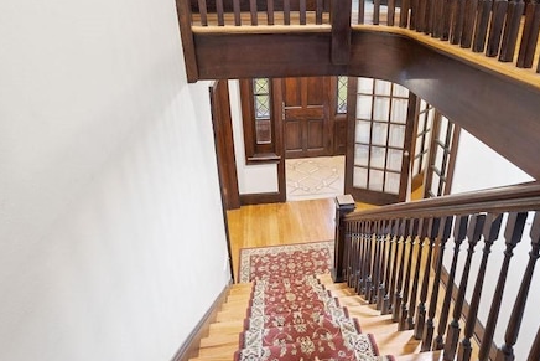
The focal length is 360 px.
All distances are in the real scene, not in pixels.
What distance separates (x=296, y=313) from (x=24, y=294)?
2104 millimetres

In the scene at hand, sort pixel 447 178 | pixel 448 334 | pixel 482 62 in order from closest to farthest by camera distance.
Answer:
pixel 482 62 → pixel 448 334 → pixel 447 178

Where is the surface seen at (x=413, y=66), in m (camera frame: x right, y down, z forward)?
(0.80, -0.64, 1.91)

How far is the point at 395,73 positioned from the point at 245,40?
0.97 meters

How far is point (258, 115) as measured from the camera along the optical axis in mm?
5274

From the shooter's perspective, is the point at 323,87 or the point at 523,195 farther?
the point at 323,87

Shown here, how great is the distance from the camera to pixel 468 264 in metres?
1.24

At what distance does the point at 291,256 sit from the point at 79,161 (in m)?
3.63

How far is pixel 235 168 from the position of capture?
5.09 meters

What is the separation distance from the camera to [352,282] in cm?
324

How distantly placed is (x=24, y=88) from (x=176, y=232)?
1301 mm

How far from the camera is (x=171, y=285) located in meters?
2.01

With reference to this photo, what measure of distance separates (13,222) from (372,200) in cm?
465

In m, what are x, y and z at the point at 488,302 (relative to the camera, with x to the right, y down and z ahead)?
(1.85, 1.02, 2.95)

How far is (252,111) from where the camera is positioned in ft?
17.0

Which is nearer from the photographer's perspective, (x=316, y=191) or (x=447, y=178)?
(x=447, y=178)

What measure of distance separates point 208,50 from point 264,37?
359 millimetres

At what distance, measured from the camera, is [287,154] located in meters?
6.54

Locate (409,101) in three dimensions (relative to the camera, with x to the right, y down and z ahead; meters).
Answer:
(1.69, -0.96, 4.15)

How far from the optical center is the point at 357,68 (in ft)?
7.50

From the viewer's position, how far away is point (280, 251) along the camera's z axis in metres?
4.65

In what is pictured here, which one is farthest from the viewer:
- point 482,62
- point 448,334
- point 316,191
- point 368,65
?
point 316,191

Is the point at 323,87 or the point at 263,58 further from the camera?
the point at 323,87
